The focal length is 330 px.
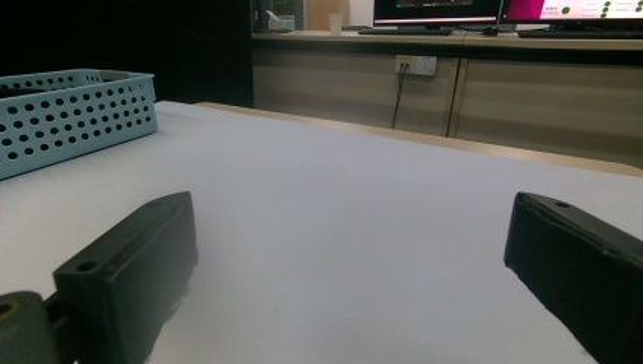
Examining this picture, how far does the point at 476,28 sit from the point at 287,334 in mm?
1802

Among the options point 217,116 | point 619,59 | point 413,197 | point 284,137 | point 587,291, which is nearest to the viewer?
point 587,291

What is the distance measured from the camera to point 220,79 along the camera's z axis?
128.5 cm

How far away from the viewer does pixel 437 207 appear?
298 millimetres

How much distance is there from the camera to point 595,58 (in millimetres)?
1168

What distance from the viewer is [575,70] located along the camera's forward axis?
1.200m

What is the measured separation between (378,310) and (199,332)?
0.104m

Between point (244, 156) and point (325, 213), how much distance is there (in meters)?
0.164

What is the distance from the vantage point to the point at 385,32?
5.070 feet

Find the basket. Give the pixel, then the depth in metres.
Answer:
(75, 114), 0.400 metres

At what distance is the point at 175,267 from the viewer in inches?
3.08

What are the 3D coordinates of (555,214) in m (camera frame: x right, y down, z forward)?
(0.055, 0.008, 0.077)

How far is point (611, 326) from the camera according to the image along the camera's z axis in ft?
0.209

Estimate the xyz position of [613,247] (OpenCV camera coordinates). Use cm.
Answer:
(5.7, 1.3, 6.4)

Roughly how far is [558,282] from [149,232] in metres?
0.092

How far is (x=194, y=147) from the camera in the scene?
441 millimetres

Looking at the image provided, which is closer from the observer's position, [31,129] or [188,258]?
[188,258]

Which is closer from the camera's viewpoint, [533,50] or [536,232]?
[536,232]
